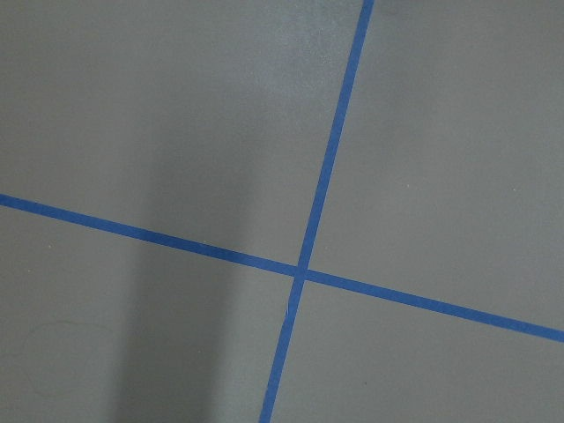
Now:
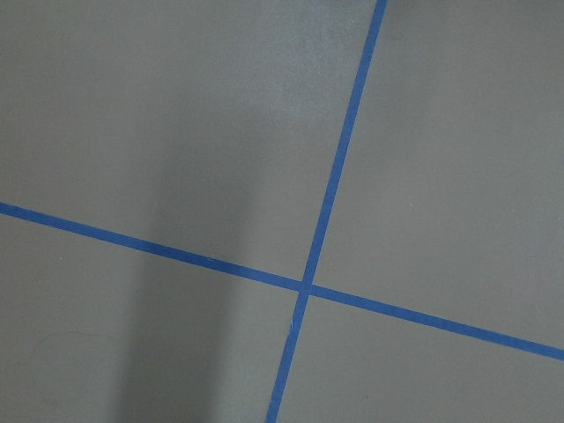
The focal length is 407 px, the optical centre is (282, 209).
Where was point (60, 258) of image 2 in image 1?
[49, 247]
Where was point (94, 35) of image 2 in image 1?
[79, 16]
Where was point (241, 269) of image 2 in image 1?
[234, 254]
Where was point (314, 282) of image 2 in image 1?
[309, 267]
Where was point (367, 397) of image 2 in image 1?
[365, 383]
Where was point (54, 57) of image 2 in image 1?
[37, 40]
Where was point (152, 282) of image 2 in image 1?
[143, 269]
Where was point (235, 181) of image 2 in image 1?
[227, 165]
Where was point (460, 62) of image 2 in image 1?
[458, 37]
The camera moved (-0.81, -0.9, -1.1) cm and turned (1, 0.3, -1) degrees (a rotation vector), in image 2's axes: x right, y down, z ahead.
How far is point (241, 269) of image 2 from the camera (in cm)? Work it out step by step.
Same point in image 1: (234, 254)
Lens distortion: small
Without the rotation = (234, 254) rotated by (-1, -0.3, 1) degrees = (231, 260)
Disparity in x = 231 - 241 = -10 px
Pixels from centre = 231 - 282 = -51 px
Depth = (focal length * move right - pixels from centre * move ahead) / disparity = (407 * (-0.81) - (-51) * (-1.1)) / (-10) = (-329.67 - 56.1) / (-10) = -385.77 / (-10) = 38.6 cm
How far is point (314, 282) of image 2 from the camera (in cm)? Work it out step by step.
Same point in image 1: (309, 267)
Lens distortion: small
Without the rotation = (309, 267) rotated by (-1, -0.3, 1) degrees = (306, 275)
Disparity in x = 306 - 314 = -8 px, too small to triangulate
Estimated depth ~ 39.1 cm
